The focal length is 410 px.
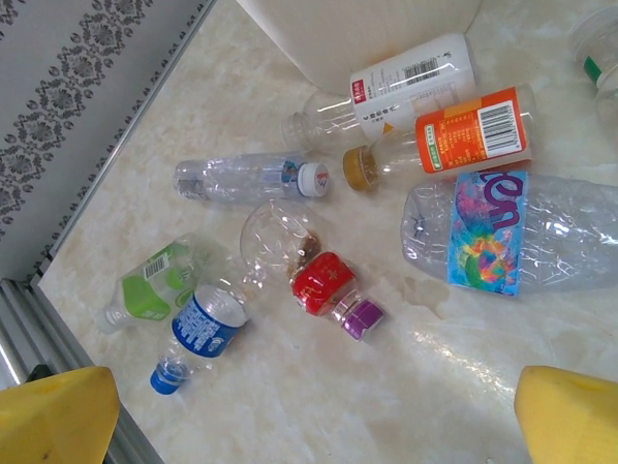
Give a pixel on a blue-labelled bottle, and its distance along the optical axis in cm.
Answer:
(483, 229), 28.3 cm

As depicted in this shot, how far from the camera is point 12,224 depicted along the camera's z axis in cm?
65.1

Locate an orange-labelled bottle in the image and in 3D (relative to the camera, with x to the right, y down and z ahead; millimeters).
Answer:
(469,134), at (120, -72, 301)

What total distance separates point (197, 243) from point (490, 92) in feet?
1.088

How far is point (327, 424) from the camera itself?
1.114 ft

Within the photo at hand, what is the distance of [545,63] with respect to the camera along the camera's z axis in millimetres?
351

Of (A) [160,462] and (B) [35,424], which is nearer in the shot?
(B) [35,424]

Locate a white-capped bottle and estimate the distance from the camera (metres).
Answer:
[243,175], 0.425 metres

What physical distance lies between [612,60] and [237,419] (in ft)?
1.390

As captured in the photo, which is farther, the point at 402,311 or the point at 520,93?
the point at 402,311

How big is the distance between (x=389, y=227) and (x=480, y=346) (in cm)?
12.6

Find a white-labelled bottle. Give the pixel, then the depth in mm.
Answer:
(411, 79), 334 mm

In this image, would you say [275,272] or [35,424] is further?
[275,272]

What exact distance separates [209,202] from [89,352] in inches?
9.66

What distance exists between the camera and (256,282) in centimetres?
41.9

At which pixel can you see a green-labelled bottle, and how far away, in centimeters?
(154, 286), 41.3 centimeters

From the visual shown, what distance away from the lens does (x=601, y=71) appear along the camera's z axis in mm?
290

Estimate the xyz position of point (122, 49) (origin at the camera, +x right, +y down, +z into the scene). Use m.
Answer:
(-0.304, -0.298, 0.662)

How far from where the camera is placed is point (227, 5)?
2.031 feet

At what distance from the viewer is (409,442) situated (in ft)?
1.001

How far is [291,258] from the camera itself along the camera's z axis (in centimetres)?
38.9

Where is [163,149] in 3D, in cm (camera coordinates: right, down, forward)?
(-20.5, -11.7, 57.7)
